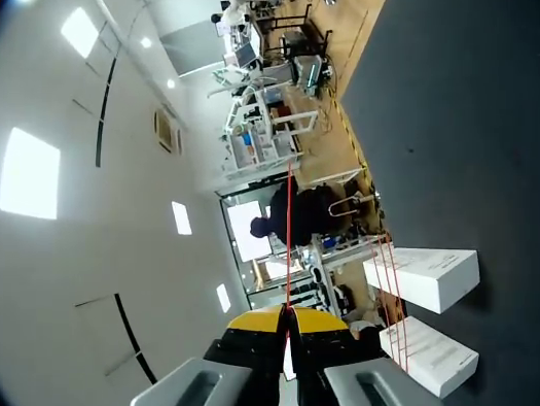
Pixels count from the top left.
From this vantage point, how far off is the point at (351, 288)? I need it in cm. 352.5
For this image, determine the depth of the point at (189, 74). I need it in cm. 522.7
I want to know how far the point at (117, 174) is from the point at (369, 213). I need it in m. 2.963
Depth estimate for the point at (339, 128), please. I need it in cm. 237.1
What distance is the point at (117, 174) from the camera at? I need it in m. 2.096
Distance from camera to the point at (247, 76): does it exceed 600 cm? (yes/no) no
